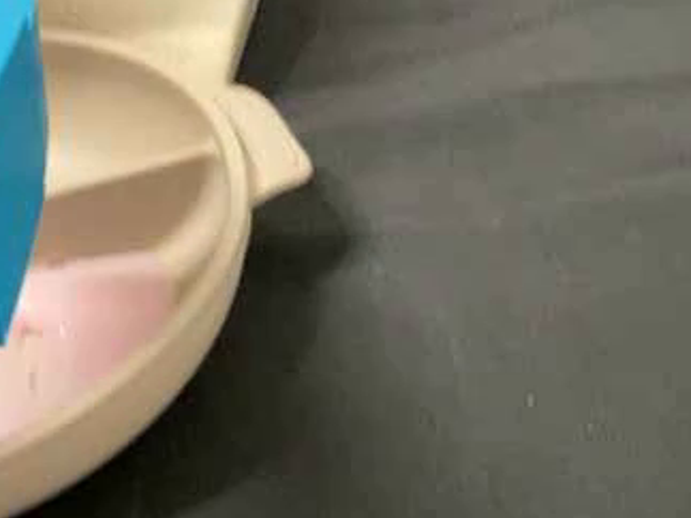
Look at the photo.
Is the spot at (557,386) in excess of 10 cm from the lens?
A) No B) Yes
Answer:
B
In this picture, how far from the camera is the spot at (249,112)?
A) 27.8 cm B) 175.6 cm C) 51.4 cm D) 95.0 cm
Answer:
A
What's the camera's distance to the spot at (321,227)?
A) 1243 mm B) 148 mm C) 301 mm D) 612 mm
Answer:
C
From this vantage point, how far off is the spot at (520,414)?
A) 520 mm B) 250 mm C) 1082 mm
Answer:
B
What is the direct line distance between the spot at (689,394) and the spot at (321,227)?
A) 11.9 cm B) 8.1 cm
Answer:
A
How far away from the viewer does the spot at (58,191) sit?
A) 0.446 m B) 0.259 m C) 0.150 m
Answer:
B
